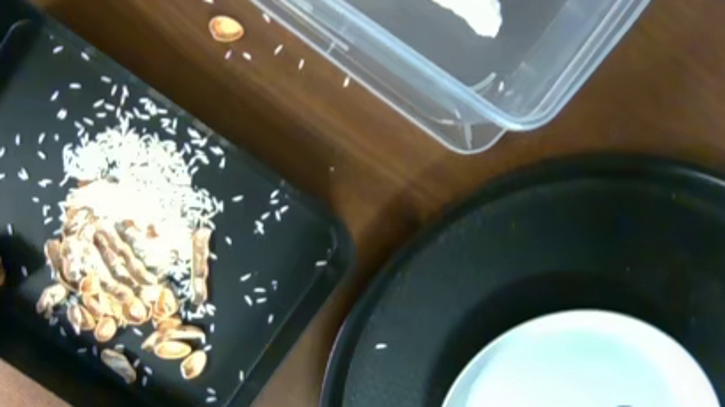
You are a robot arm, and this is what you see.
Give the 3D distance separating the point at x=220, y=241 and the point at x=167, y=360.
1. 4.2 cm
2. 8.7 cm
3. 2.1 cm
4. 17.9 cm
2
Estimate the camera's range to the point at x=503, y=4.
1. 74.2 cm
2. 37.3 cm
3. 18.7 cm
2
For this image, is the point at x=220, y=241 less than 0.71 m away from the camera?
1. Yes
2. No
1
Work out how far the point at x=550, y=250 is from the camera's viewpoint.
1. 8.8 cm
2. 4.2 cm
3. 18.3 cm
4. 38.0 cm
4
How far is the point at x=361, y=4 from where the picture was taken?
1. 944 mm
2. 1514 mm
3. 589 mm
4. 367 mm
4
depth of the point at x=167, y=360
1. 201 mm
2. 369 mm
2
